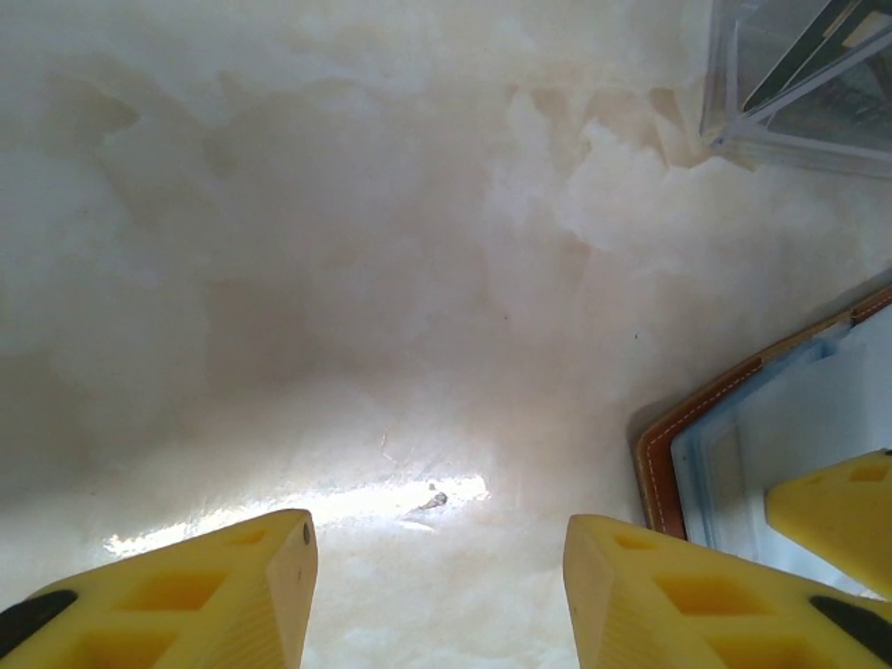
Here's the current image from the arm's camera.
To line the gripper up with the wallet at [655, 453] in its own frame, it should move 63 mm to the right and 29 mm down.
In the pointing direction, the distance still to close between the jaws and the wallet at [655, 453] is 61 mm.
